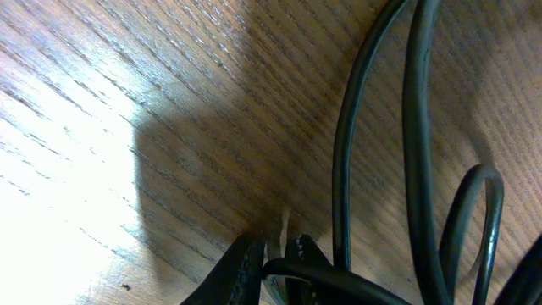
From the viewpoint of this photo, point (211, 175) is 85 millimeters away.
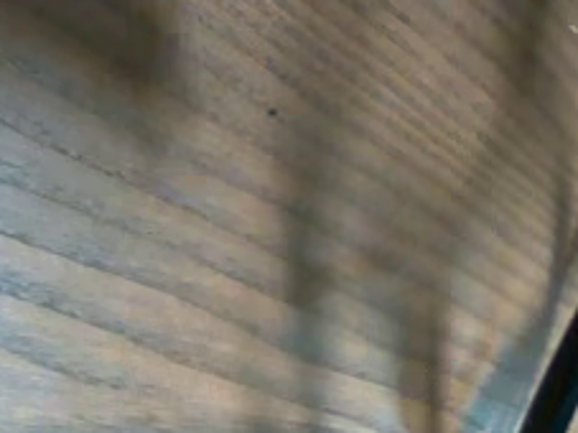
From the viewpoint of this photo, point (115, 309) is 140 millimeters away.
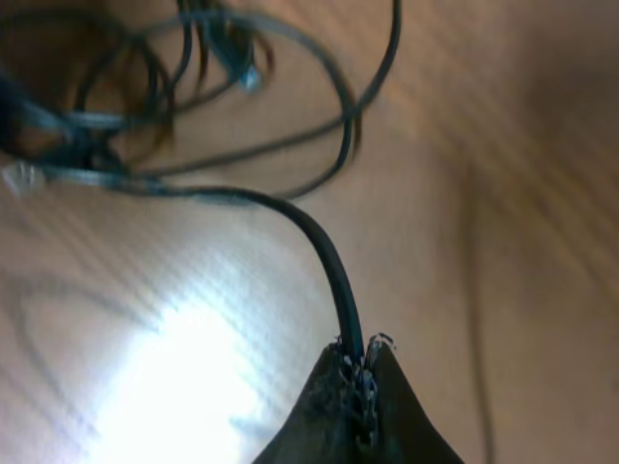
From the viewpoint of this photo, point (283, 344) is 250 millimeters away.
